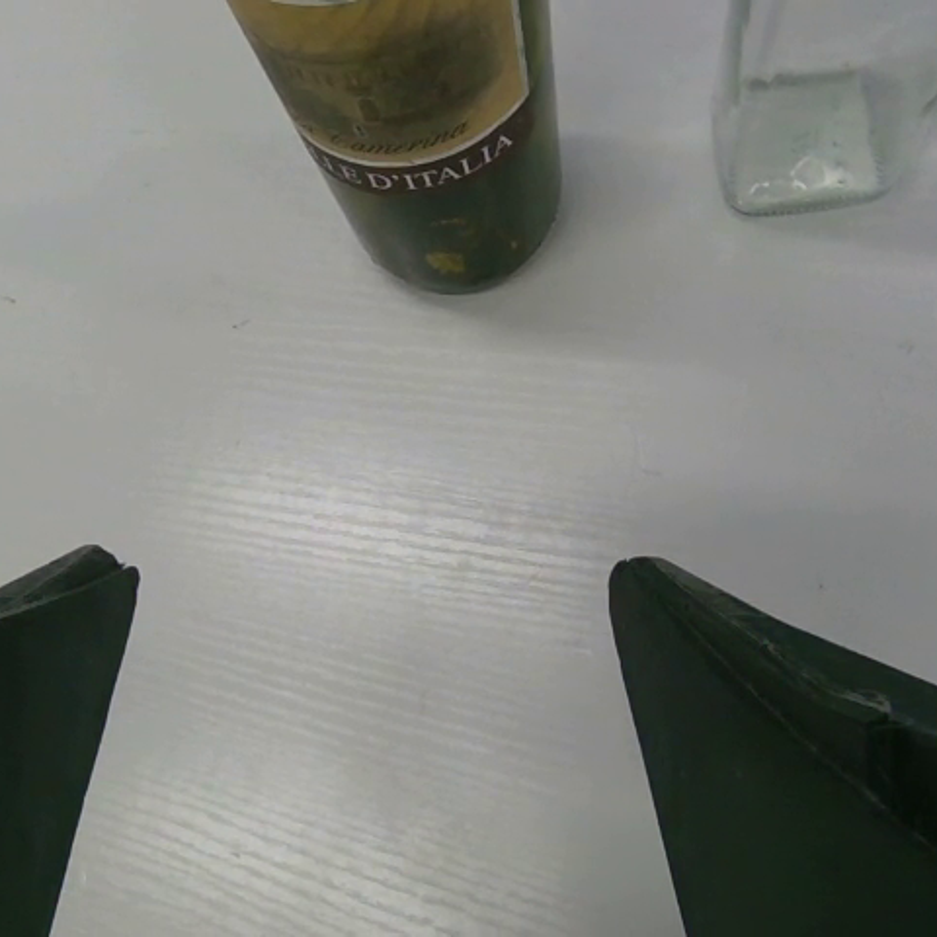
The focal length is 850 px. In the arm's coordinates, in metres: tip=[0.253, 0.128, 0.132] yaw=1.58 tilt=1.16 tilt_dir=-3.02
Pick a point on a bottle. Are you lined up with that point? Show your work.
Bottle: pixel (414, 79)
Where the gripper would land if it went straight down: (476, 626)
Error right in the image ≈ 0.007 m, ignoring height (the point only appears left of the landing spot because of the viewpoint)
Error up in the image ≈ 0.111 m
Image right, in the arm's axes = (cos(yaw), sin(yaw)) = (cos(1.58), sin(1.58)) = (-0.009, 1.000)
Image up, in the arm's axes = (-sin(yaw), cos(yaw)) = (-1.000, -0.009)
Move = error right × image right + error up × image up = 0.007 × (-0.009, 1.000) + 0.111 × (-1.000, -0.009) = (-0.111, 0.006) m
Target = tip + move = (0.253, 0.128) + (-0.111, 0.006) = (0.142, 0.134) m
Distance to move = √((-0.111)² + 0.006²) = 0.111 m
Lined up (within 0.02 m)? 0.111 ≥ 0.02, so no
